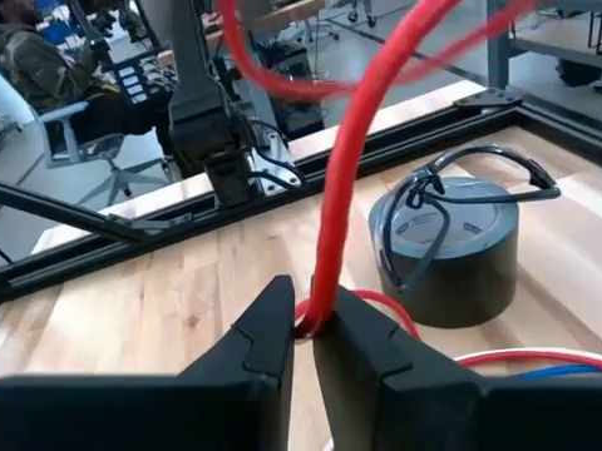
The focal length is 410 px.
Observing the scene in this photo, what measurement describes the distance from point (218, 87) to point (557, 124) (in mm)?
387

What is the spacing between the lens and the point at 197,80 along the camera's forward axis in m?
0.46

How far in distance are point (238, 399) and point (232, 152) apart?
0.47 metres

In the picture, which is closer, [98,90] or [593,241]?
[593,241]

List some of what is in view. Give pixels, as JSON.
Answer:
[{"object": "red wire", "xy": [317, 307]}]

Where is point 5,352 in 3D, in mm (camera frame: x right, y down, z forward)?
(-338, 146, 434)

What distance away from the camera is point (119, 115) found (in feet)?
6.85

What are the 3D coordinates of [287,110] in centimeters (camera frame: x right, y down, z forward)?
(-8.8, -72.1, 255.5)

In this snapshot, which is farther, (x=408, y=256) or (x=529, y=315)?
(x=529, y=315)

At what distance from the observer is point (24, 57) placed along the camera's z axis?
6.214 ft

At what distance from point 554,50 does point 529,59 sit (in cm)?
120.7

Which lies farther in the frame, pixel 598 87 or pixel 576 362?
pixel 598 87

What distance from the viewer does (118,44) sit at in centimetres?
189.1

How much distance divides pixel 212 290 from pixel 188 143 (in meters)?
0.17

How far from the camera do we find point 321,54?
12.830 feet

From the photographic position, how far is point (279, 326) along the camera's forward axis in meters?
0.07

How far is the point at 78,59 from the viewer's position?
198.9 centimetres

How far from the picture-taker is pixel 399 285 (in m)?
0.27
